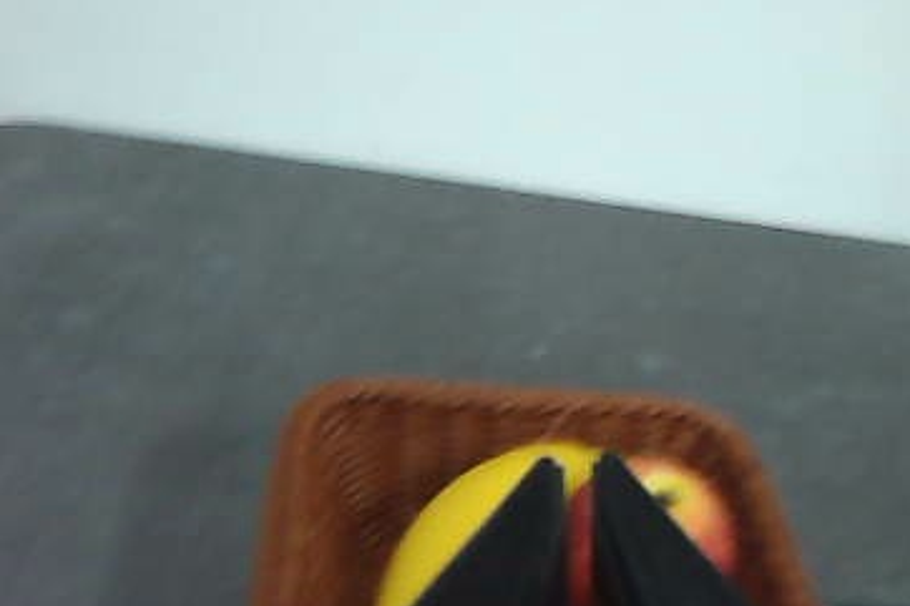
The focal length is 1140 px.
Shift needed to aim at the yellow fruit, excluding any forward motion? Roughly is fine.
Left by 0.06m / down by 0.18m.

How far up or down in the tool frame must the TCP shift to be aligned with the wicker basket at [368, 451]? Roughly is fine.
Down by 0.18m.

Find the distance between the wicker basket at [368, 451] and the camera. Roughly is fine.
0.46m.

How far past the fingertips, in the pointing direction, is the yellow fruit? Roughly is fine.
0.23m.

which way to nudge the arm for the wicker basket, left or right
Left.

